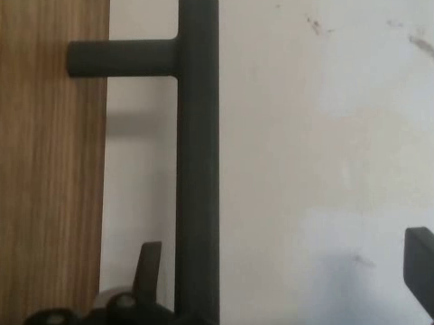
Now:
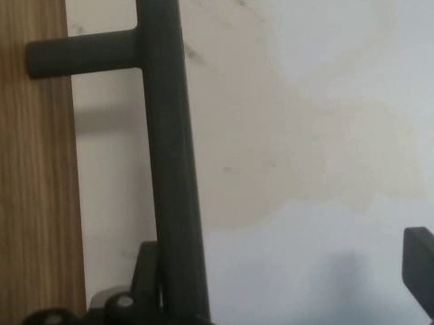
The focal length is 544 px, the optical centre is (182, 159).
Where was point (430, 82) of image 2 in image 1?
out of view
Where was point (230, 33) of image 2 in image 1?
out of view
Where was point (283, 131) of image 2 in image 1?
out of view
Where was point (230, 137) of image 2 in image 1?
out of view
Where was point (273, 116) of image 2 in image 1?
out of view
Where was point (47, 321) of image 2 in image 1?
on the gripper
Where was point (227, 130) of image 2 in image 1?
out of view
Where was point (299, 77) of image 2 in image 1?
out of view
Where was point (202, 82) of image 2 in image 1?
out of view
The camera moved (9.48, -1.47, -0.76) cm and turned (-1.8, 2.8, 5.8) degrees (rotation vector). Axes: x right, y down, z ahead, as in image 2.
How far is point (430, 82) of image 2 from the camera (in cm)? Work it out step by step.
In image 1: out of view, so can't triangulate
Depth ≈ 24.7 cm
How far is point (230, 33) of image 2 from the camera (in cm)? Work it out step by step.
In image 1: out of view, so can't triangulate
Depth ≈ 26.0 cm
